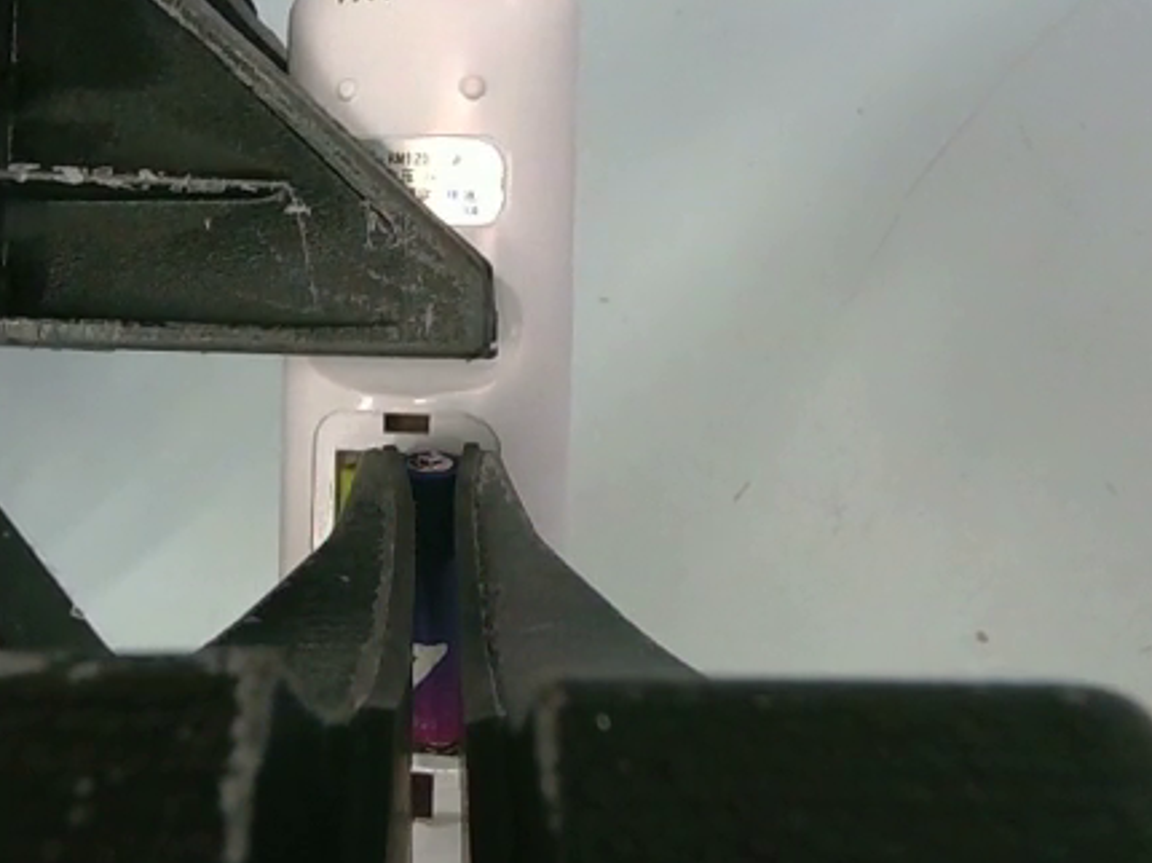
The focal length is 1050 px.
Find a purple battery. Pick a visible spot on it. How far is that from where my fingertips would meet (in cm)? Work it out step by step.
Where the fingertips would meet: pixel (440, 476), depth ≈ 14.9 cm
Purple battery: pixel (432, 470), depth ≈ 13.3 cm
Ahead = object depth - fingertip depth = 13.3 - 14.9 = -1.6 cm
Right of the fingertips ≈ -0.1 cm
Down from the fingertips ≈ -0.3 cm
Total distance = √(ahead² + right² + down²) = √((-1.6)² + (-0.1)² + (-0.3)²) = 1.6 cm
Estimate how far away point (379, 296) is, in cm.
14.4
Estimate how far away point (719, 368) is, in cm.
47.6
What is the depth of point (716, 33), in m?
0.593
